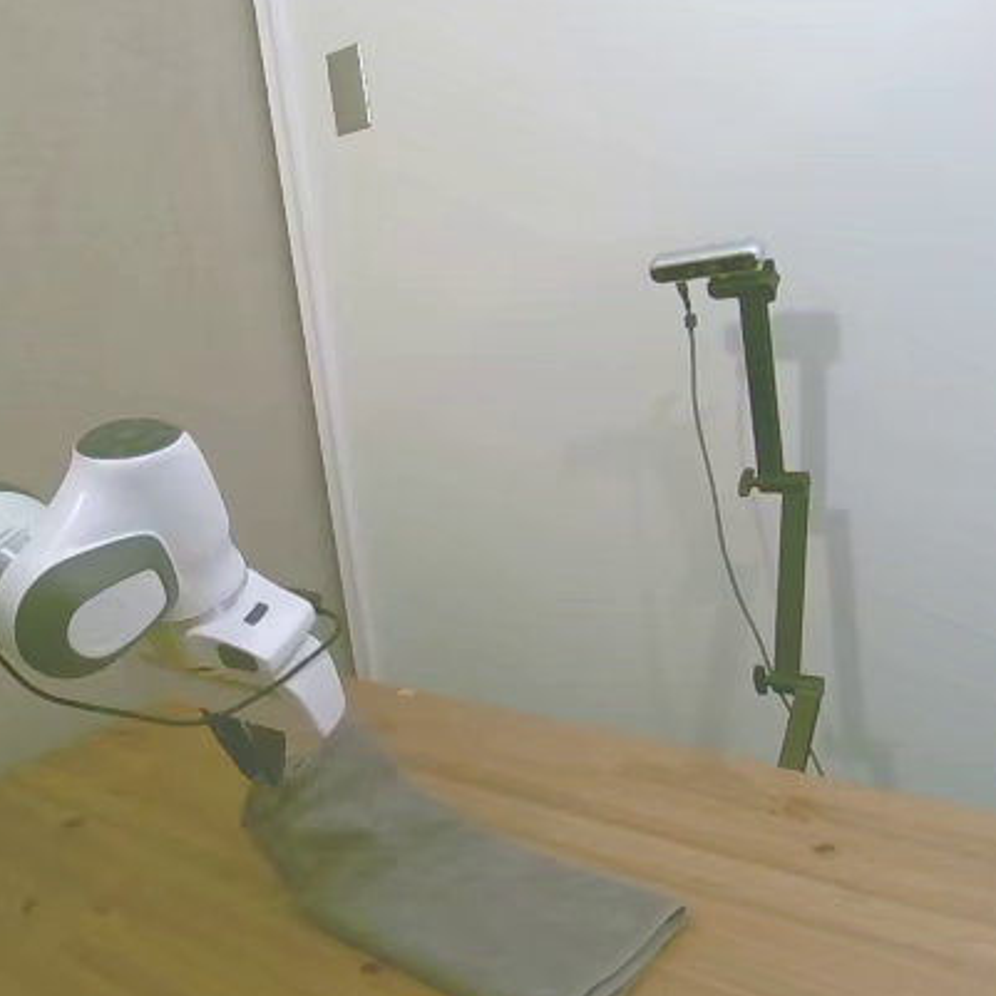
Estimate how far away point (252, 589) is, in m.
0.717
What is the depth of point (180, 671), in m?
0.769
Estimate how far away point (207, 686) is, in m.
0.764
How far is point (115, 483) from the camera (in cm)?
61.3
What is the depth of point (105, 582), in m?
0.597
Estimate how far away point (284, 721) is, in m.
0.742
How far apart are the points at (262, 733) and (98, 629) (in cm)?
21.9
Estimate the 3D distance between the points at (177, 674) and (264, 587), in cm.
11.6
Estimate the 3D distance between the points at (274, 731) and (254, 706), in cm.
6.5
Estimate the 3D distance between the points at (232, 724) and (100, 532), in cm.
25.2
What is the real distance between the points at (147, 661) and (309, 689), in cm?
15.8
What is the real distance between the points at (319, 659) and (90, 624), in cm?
17.8
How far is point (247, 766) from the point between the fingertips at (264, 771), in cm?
2.1
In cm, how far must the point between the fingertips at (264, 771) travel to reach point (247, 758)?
2.5
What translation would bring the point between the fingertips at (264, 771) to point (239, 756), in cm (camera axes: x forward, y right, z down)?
-2.0, -1.8, -1.7
